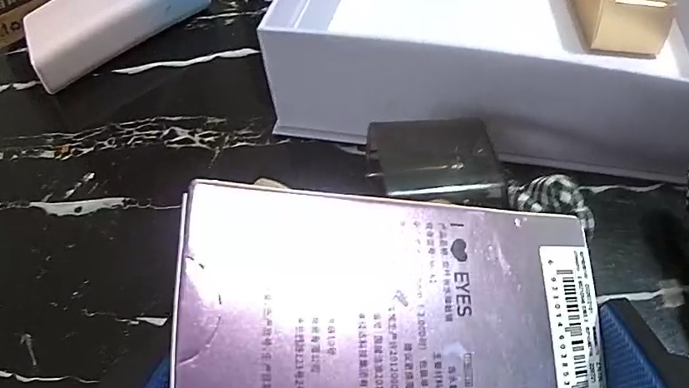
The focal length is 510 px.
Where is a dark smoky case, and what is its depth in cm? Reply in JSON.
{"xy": [434, 158], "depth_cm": 17.7}
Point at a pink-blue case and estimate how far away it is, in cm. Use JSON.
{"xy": [118, 12], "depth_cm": 25.3}
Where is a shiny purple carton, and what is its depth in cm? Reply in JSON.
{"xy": [372, 312], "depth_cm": 9.2}
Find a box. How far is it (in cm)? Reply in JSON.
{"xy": [488, 96], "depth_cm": 19.5}
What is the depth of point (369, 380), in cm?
8.6
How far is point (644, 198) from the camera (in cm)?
20.9
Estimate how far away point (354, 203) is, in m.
0.101
